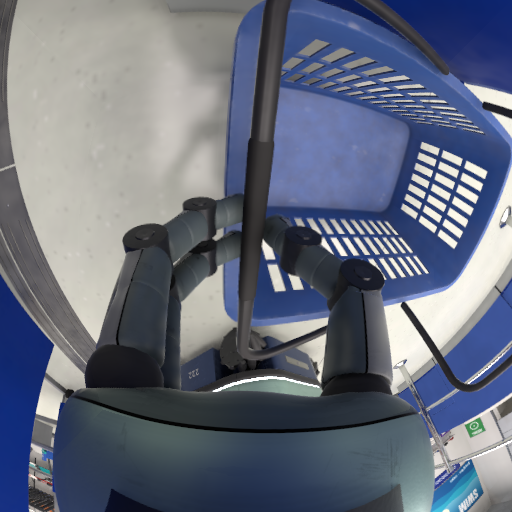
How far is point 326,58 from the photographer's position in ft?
0.852

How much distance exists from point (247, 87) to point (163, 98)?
249 millimetres

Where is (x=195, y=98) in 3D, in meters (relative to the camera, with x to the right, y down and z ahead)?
(-0.091, -0.237, 0.277)

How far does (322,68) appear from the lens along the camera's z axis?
0.179m

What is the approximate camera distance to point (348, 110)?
318 mm

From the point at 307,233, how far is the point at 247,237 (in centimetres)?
3.0

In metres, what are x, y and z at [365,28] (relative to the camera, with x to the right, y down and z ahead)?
(0.074, -0.155, 0.085)

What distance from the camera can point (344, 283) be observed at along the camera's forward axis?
3.21 inches

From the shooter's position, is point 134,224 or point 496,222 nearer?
point 134,224

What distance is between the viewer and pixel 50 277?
0.399 m

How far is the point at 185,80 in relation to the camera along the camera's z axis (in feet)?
0.839

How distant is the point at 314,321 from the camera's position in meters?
0.681

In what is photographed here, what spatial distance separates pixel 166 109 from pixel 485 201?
53.7cm

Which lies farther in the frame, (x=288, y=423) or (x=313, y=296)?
(x=313, y=296)

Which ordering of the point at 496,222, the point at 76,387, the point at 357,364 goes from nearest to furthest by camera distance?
the point at 357,364
the point at 496,222
the point at 76,387

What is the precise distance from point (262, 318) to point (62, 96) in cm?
46.2

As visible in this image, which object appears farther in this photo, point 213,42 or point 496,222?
point 496,222

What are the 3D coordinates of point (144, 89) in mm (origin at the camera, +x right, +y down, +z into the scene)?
(-168, -251, 248)

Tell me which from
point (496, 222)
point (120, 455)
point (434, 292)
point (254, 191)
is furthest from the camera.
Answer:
point (496, 222)

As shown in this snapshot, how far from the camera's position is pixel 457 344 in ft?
4.764

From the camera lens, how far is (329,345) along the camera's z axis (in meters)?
0.065

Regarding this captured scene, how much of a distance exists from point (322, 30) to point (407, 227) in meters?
0.430

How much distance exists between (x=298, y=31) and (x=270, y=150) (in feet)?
0.404
